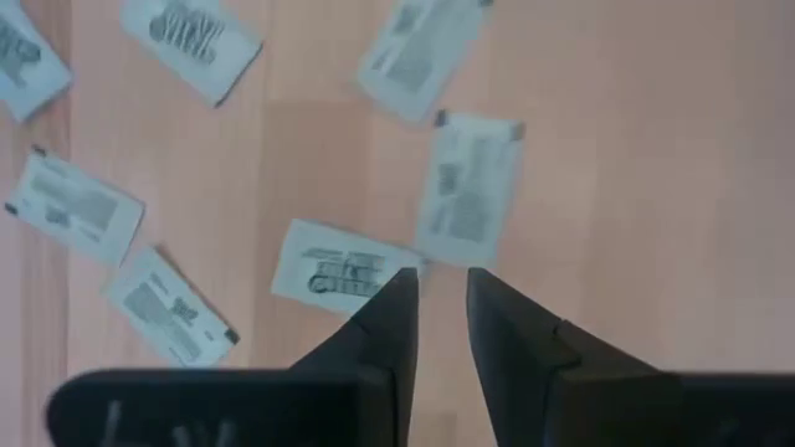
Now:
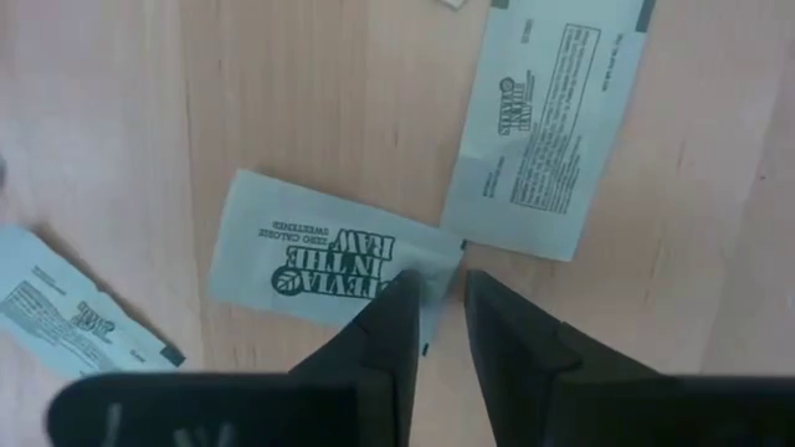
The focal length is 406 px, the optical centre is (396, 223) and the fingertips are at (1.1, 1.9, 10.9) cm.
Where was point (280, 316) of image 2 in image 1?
[312, 307]
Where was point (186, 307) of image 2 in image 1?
[249, 304]
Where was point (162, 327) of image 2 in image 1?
[228, 315]
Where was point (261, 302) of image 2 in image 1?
[301, 297]
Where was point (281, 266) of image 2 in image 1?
[314, 274]
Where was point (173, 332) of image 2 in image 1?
[235, 319]
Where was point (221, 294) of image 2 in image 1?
[278, 293]
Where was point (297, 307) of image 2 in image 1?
[323, 301]
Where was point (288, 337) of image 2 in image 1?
[311, 323]
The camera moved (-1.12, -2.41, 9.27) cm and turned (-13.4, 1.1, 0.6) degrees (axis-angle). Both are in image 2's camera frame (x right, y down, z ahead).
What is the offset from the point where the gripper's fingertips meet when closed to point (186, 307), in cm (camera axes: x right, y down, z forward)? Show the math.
Match in image 1: (249, 304)
Lens distortion: small
With the camera's turn undone = (249, 304) rotated by (13.4, -1.1, -0.6) degrees = (243, 210)
Shift in y = 210 − 307 = -97 px
Pixels from centre = 210 − 223 = -13 px
Depth = (focal length × move down − pixels from centre × move ahead) / shift = (406 × (-2.41) − (-13) × 9.27) / (-97) = (-978.46 − (-120.51)) / (-97) = -857.95 / (-97) = 8.8 cm
Right of the camera = (x − centre x) × depth / focal length = (186 − 396) × 8.8 / 406 = -4.6 cm
Down from the camera = (y − centre y) × depth / focal length = (307 − 223) × 8.8 / 406 = 1.8 cm
From the fingertips = (right, down, depth) − fingertips = (-4.6, 1.8, 8.8) − (1.1, 1.9, 10.9) = (-5.7, -0.1, -2.1) cm
Between the fingers? no
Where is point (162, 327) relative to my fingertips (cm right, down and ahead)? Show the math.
Match in image 1: (228, 315)
Lens distortion: small
With the camera's turn undone = (228, 315) rotated by (13.4, -1.1, -0.6) degrees = (224, 221)
Shift in y = 221 − 327 = -106 px
Pixels from centre = 221 − 223 = -2 px
Depth = (focal length × move down − pixels from centre × move ahead) / shift = (406 × (-2.41) − (-2) × 9.27) / (-106) = (-978.46 − (-18.54)) / (-106) = -959.92 / (-106) = 9.1 cm
Right of the camera = (x − centre x) × depth / focal length = (162 − 396) × 9.1 / 406 = -5.2 cm
Down from the camera = (y − centre y) × depth / focal length = (327 − 223) × 9.1 / 406 = 2.3 cm
From the fingertips = (right, down, depth) − fingertips = (-5.2, 2.3, 9.1) − (1.1, 1.9, 10.9) = (-6.3, 0.4, -1.8) cm
Between the fingers? no
